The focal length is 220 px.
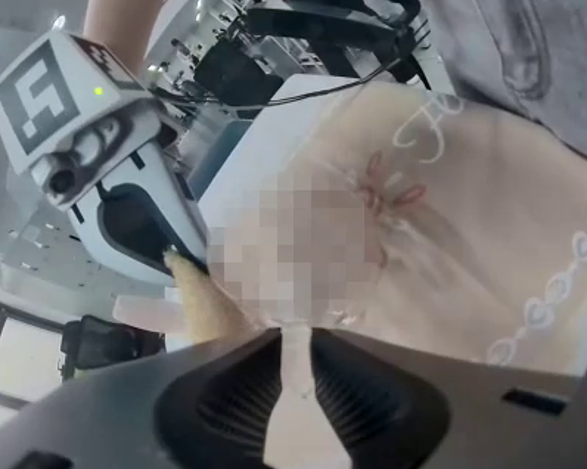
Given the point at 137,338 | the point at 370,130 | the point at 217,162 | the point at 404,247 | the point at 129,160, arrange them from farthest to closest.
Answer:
the point at 137,338 → the point at 217,162 → the point at 370,130 → the point at 404,247 → the point at 129,160

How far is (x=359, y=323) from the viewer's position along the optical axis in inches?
6.53

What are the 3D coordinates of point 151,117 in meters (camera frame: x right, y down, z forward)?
(-0.095, -0.076, 0.121)

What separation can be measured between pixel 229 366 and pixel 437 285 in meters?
0.14

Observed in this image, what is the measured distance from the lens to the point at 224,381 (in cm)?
6.6

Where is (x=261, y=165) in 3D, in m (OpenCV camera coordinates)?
(-0.055, -0.119, 0.372)

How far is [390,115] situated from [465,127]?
84mm

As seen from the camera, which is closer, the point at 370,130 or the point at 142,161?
the point at 142,161

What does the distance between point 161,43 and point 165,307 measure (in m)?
5.61

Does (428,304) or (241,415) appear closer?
(241,415)

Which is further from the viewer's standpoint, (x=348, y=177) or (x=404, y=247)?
(x=348, y=177)

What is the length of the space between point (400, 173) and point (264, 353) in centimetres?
17.9

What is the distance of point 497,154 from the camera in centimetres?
12.7

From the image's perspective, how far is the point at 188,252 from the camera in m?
0.15

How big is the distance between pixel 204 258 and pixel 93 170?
4.02 inches

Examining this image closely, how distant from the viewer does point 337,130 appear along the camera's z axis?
0.871ft

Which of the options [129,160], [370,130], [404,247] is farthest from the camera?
[370,130]

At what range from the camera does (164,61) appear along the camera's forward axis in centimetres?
342.7

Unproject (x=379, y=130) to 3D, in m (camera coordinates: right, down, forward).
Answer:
(0.094, -0.112, 0.216)

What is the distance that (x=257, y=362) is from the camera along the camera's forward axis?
88 millimetres

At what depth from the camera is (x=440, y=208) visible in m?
0.15

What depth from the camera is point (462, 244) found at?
0.13 m

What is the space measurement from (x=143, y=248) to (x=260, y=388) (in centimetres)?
13.4
